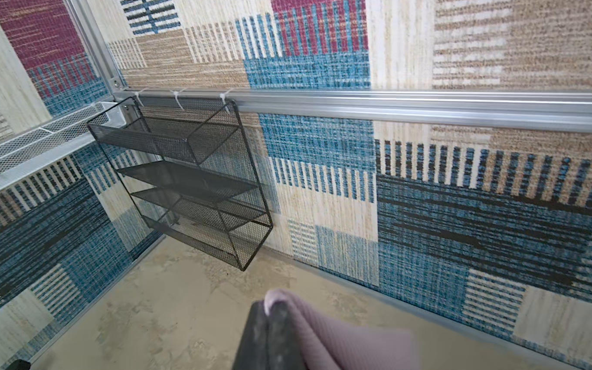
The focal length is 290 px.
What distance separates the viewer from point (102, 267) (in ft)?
2.52

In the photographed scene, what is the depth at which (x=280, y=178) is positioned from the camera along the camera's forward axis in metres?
0.61

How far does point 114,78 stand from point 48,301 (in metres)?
0.53

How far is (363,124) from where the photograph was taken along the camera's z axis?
1.478 feet

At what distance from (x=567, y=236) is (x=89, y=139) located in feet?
2.71

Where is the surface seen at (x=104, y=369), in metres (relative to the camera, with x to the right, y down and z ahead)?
(-0.375, 0.333, 0.570)

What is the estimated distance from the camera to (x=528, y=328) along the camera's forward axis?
20.38 inches

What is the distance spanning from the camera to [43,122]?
582mm

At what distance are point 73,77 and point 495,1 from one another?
787mm

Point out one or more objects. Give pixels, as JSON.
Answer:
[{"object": "cloth", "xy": [347, 352]}]

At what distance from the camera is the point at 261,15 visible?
411 millimetres

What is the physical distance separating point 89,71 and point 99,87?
41 mm

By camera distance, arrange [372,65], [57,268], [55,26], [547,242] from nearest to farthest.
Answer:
[372,65]
[547,242]
[55,26]
[57,268]

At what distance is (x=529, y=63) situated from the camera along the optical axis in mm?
317

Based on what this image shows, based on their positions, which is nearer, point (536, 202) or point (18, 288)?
point (536, 202)

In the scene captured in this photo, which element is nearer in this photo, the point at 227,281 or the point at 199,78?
the point at 199,78

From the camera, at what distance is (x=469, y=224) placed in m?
0.47

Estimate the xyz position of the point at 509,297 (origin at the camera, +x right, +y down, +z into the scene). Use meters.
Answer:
(0.324, 0.157, 0.505)
